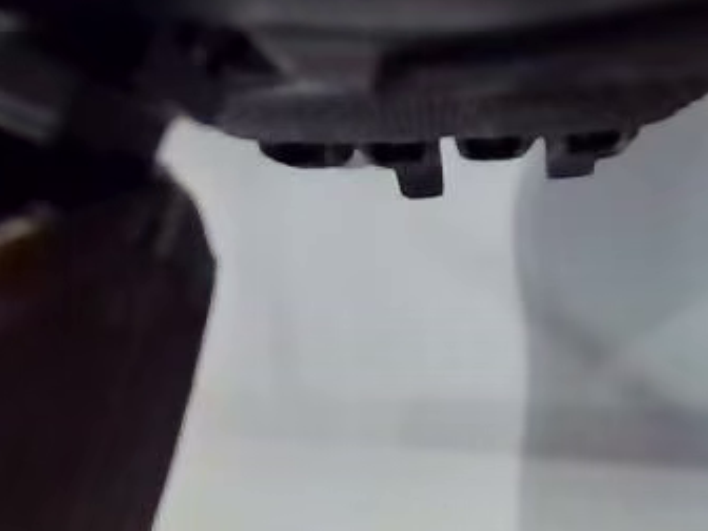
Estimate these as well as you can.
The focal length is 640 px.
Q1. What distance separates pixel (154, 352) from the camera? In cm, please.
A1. About 5.9 cm

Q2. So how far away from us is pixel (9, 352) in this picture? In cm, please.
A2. About 4.8 cm

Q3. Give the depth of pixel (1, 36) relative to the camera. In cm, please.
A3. About 5.1 cm

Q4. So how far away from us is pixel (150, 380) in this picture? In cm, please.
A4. About 6.0 cm

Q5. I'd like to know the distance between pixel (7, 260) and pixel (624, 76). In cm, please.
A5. About 5.4 cm

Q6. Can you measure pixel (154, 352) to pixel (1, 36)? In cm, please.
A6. About 2.8 cm

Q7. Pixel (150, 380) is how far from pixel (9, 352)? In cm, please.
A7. About 1.4 cm

